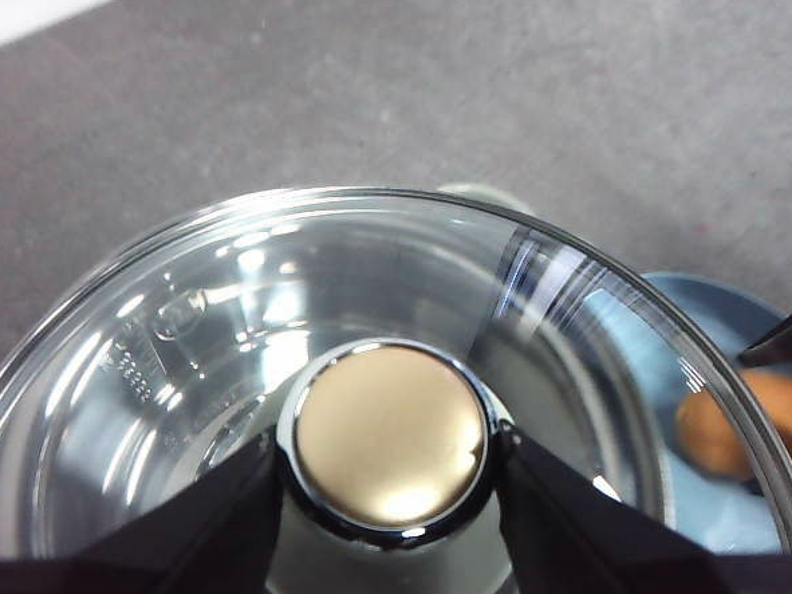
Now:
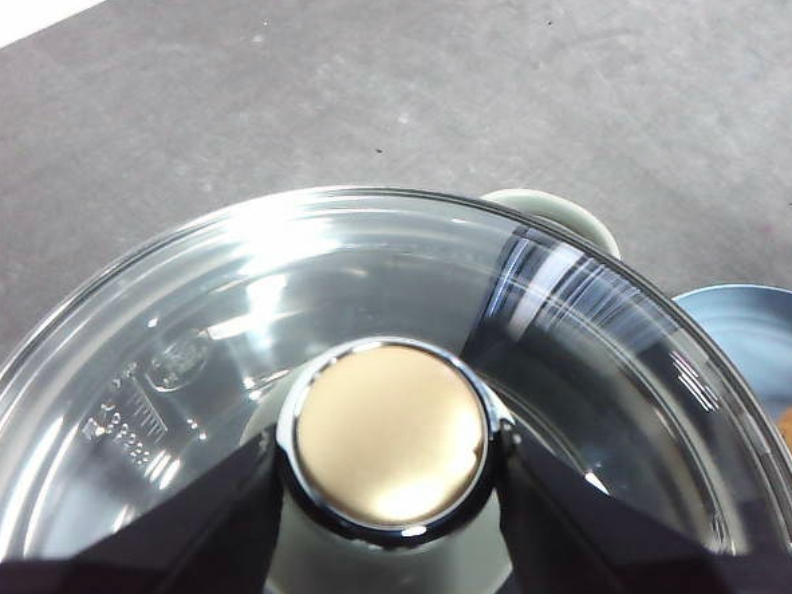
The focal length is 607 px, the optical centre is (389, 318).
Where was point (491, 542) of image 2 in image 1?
moved
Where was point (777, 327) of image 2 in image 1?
[701, 312]
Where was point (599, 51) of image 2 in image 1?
[566, 63]
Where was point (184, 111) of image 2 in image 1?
[186, 102]
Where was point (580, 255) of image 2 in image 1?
moved
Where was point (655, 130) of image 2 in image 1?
[611, 136]
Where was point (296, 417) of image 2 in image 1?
moved
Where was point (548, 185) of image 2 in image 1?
[511, 182]
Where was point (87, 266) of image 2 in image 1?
[96, 236]
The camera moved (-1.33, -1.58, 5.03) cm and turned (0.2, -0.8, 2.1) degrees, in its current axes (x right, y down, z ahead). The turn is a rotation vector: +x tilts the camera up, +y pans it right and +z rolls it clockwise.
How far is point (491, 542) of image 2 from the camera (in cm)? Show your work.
Same point in image 1: it moved, so can't triangulate
Depth ≈ 12.1 cm
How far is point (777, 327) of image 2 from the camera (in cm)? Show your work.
Same point in image 1: (701, 312)
Lens distortion: small
Without the rotation = (701, 312) rotated by (-0.2, 0.8, -2.1) degrees = (711, 302)
Disparity in x = 711 - 777 = -66 px
Pixels from centre = 711 - 389 = 322 px
Depth = (focal length × move right - pixels from centre × move ahead) / disparity = (607 × (-1.33) - 322 × 5.03) / (-66) = (-807.31 - 1619.66) / (-66) = -2426.97 / (-66) = 36.8 cm
